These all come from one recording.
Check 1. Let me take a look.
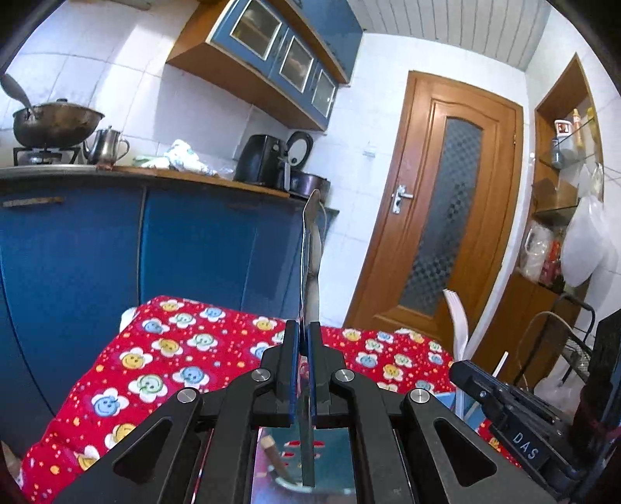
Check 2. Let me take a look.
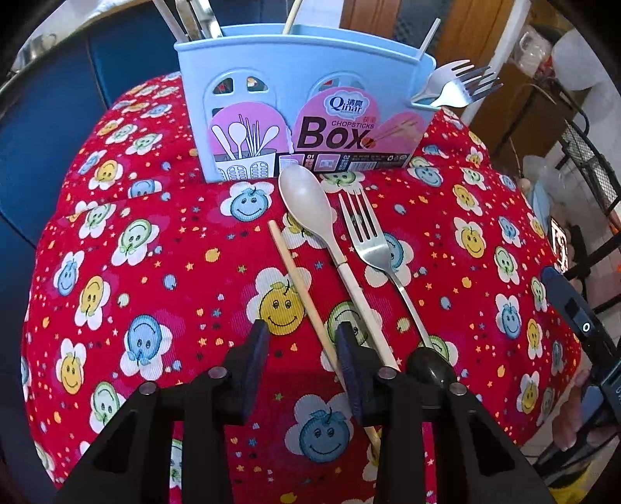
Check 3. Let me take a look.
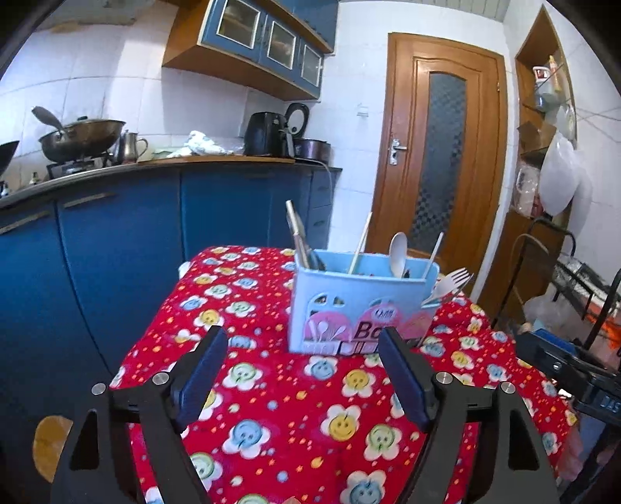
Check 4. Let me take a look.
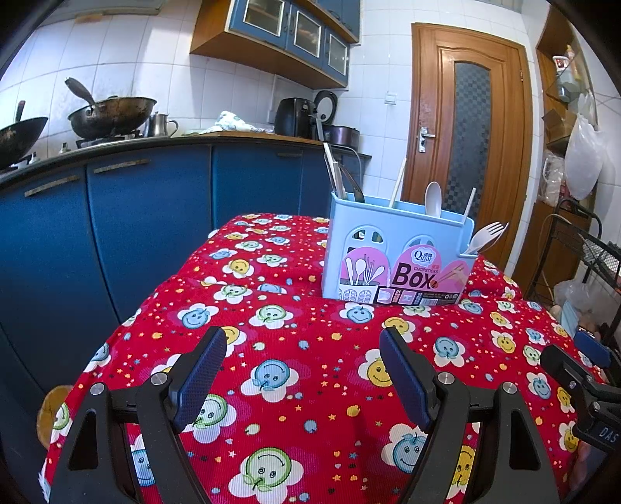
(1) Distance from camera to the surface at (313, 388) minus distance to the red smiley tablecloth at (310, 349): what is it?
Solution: -3.3 centimeters
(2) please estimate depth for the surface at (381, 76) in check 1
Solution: 124.0 centimeters
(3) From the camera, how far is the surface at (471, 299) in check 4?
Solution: 29.6 centimeters
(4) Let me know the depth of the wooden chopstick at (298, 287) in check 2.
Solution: 13.2 centimeters
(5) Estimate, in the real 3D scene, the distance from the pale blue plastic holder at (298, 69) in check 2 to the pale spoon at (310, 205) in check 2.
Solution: 8.6 centimeters
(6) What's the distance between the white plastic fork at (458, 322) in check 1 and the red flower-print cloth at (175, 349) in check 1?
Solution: 30.8 centimeters
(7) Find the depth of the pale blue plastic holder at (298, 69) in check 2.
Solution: 9.8 centimeters
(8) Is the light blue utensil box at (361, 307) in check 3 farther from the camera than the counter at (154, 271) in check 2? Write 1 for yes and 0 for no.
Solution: 1
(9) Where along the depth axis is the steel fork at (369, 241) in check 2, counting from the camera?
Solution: 15.0 centimeters
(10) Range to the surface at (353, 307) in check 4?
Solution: 24.8 centimeters
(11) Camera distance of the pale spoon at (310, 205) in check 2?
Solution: 14.9 centimeters
